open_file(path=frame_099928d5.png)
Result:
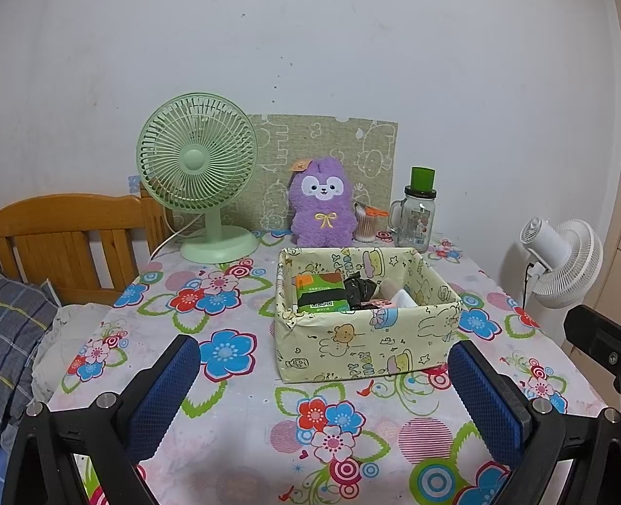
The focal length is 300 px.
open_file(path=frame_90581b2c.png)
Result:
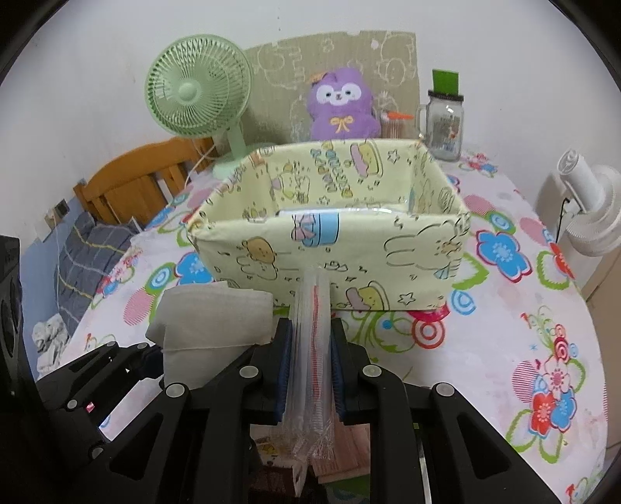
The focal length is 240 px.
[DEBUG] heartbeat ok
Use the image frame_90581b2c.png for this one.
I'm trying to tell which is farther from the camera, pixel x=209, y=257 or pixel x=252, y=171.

pixel x=252, y=171

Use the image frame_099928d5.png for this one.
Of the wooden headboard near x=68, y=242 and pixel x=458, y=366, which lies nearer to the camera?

pixel x=458, y=366

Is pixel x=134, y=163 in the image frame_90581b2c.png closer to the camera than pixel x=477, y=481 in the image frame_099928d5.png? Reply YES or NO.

NO.

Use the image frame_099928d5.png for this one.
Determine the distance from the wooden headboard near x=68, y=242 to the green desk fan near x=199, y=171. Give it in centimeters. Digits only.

60.6

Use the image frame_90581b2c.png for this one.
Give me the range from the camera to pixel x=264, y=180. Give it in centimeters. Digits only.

27.1

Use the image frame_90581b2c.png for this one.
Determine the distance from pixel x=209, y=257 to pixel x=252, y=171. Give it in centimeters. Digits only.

12.9

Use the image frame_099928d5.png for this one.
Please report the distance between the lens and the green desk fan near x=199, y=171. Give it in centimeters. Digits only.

45.9

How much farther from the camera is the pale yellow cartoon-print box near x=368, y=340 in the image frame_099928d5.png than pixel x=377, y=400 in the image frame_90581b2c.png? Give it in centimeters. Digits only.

22.1

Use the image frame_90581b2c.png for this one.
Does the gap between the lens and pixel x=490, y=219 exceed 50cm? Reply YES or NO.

NO.

